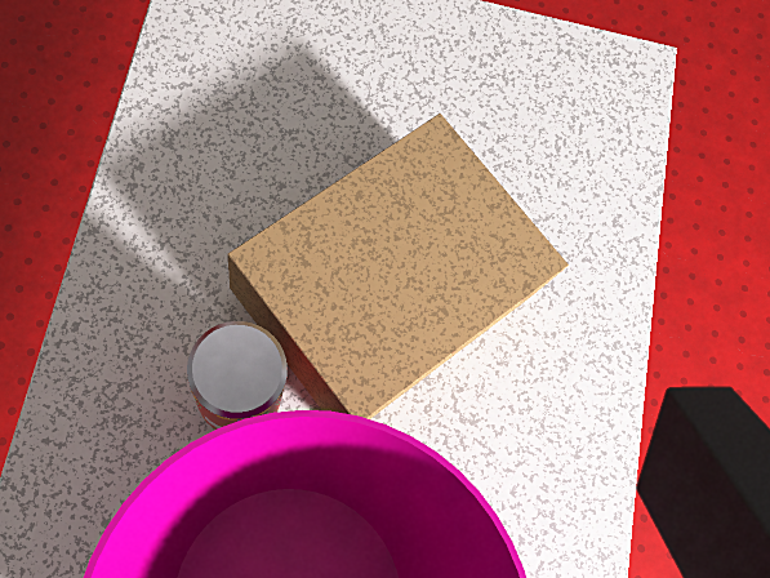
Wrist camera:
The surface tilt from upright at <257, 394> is 90°.
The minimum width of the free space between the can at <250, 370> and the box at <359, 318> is 0.5 in.
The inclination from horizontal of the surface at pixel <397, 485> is 82°.
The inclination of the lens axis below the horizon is 69°.
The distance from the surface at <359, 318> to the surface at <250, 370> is 3.9 in.
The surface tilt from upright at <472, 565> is 7°.
